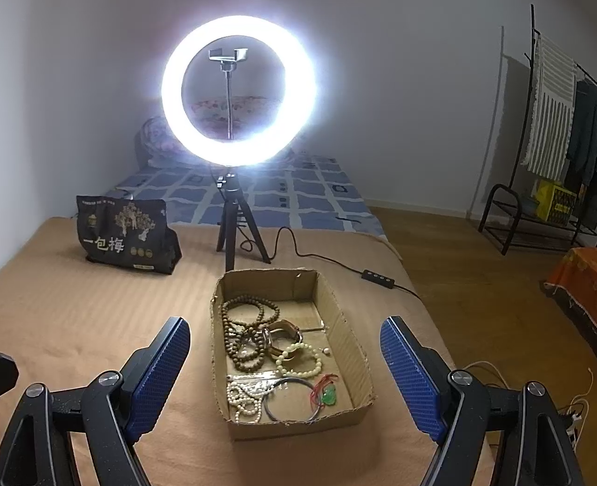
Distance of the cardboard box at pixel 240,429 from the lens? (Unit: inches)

approximately 9.4 inches

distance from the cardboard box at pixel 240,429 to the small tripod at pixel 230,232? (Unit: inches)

approximately 13.8 inches

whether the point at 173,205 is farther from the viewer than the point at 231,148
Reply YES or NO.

YES

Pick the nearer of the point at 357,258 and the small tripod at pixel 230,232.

the small tripod at pixel 230,232

